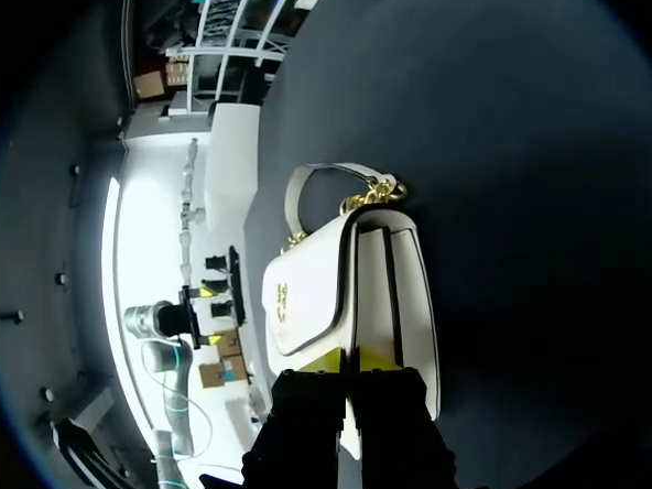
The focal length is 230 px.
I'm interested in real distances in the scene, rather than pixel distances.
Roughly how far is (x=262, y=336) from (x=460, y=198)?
646 mm

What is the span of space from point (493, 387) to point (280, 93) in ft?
1.86

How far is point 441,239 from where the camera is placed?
113 mm

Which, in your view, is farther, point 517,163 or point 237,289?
point 237,289

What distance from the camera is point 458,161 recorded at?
0.328 ft

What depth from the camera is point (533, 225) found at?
0.07 m

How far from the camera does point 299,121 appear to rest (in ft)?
1.02

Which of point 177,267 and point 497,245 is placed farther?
point 177,267

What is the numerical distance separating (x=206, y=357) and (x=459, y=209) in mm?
2973

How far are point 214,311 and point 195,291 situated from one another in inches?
78.00

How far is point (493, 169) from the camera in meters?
0.08

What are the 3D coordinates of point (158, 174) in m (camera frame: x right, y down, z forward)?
(-2.318, -0.983, 2.484)

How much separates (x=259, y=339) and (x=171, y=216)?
102.98 inches

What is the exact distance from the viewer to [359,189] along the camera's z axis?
17.9 centimetres

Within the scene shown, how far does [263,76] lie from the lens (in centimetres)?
167.1

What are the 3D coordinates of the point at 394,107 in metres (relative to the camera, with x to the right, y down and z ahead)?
(0.046, -0.098, 0.139)

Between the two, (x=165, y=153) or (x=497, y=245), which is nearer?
(x=497, y=245)

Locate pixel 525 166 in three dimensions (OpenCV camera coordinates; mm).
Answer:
(83, -35, 68)

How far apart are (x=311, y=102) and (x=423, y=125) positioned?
208 mm

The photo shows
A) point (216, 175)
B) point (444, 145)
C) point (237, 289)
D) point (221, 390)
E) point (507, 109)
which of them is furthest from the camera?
point (221, 390)

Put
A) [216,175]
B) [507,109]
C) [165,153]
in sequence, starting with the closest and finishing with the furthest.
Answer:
[507,109] → [216,175] → [165,153]

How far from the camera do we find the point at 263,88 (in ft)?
5.40

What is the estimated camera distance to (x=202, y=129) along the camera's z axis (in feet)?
9.13
